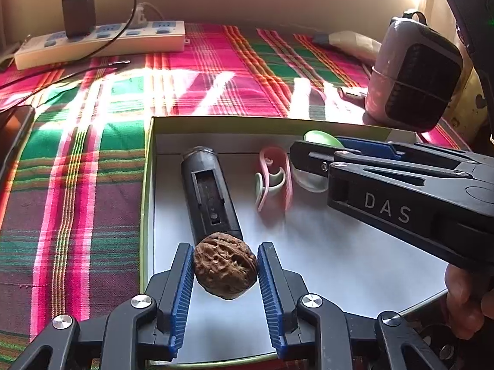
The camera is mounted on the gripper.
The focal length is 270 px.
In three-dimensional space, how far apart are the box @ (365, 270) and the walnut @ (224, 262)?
approx. 10.6 cm
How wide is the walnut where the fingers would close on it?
approx. 2.6 cm
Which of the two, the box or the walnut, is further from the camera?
the box
